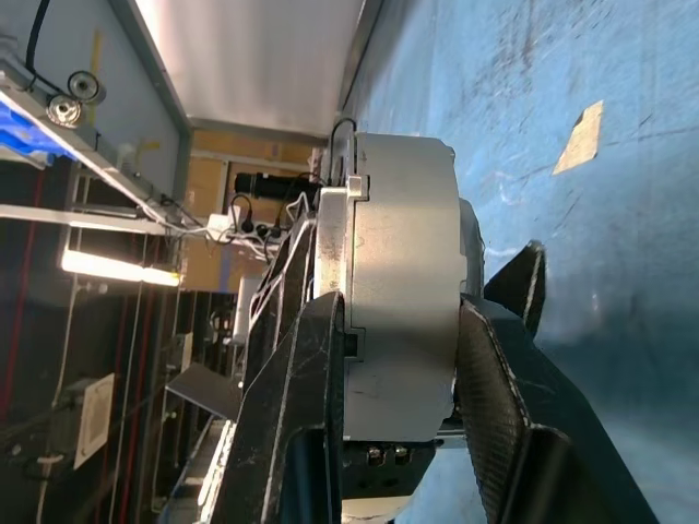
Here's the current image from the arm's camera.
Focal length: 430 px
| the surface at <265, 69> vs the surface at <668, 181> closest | The surface at <668, 181> |
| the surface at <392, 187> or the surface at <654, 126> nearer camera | The surface at <392, 187> |
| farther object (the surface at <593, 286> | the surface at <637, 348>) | The surface at <593, 286> |
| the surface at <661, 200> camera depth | 14.1 centimeters |
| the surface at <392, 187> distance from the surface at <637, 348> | 10.8 centimeters |
